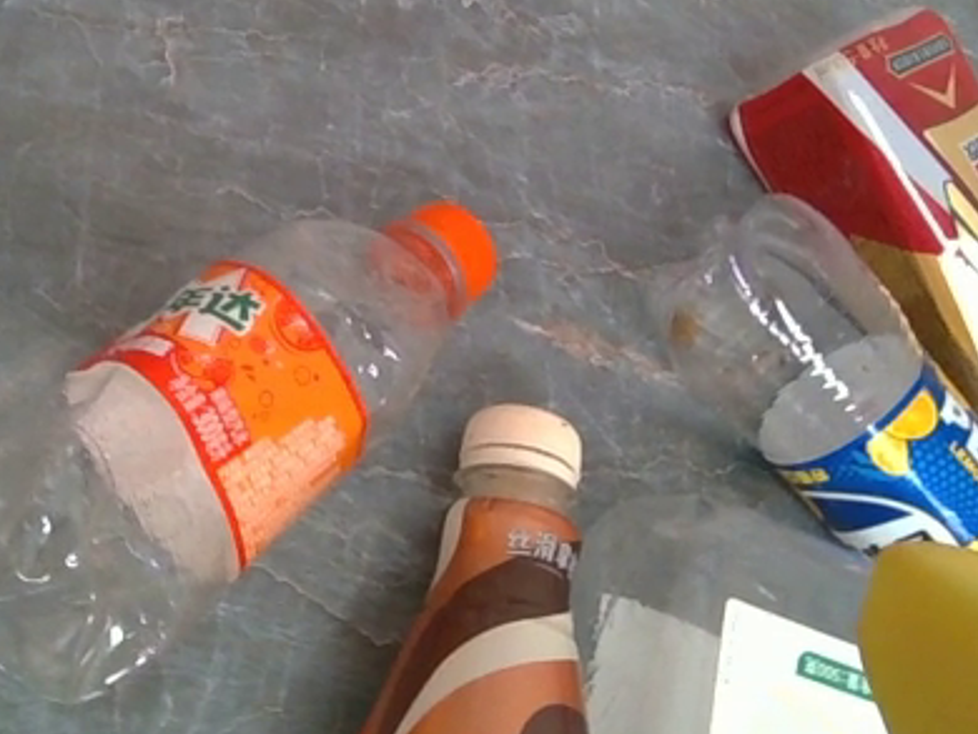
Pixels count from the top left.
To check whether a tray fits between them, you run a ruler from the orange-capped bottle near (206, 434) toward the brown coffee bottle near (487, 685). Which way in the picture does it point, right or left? Right.
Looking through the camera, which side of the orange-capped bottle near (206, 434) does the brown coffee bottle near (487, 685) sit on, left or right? Right.
